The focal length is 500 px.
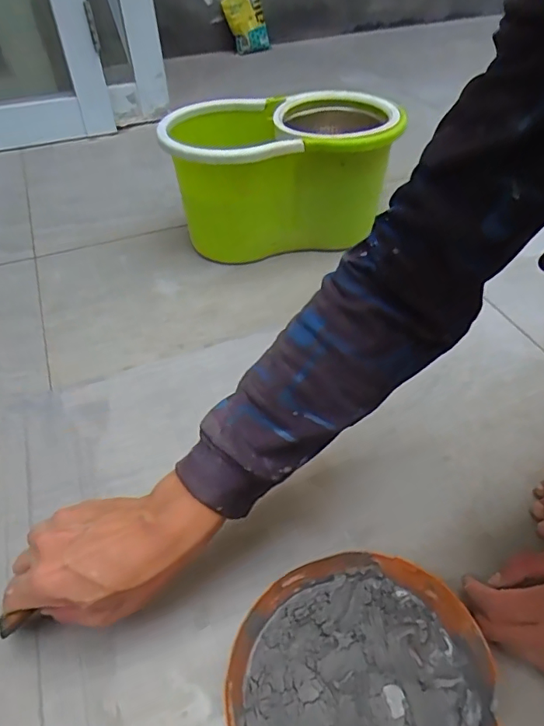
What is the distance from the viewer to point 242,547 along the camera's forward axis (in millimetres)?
445

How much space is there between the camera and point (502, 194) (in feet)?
0.824

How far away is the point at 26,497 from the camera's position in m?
0.485

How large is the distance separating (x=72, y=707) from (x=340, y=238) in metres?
0.842

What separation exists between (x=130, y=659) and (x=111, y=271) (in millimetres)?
745

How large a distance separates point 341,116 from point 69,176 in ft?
2.226

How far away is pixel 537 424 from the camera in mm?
528

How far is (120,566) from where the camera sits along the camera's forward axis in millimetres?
333

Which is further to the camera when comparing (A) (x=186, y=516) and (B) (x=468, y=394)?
(B) (x=468, y=394)

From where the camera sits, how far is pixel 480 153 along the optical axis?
0.822 ft

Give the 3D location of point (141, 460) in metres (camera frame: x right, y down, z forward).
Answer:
(-0.135, 0.100, 0.511)

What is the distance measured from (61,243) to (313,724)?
97.5 cm

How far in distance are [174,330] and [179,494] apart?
1.746 feet

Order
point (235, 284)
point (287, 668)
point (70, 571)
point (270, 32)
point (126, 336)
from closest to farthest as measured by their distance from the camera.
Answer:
point (70, 571), point (287, 668), point (126, 336), point (235, 284), point (270, 32)

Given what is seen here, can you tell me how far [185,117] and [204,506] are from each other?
80.3 centimetres

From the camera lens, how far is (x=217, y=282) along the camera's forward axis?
93.9 cm

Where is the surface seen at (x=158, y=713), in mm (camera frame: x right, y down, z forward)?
(-82, 255, 361)

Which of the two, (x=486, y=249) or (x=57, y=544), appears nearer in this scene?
(x=486, y=249)

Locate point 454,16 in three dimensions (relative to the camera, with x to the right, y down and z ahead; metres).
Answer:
(0.818, -1.554, 2.227)

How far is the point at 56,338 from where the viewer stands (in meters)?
0.828

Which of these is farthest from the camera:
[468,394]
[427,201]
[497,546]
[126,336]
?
[126,336]

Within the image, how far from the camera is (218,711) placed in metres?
0.361

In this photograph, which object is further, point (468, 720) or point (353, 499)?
point (353, 499)
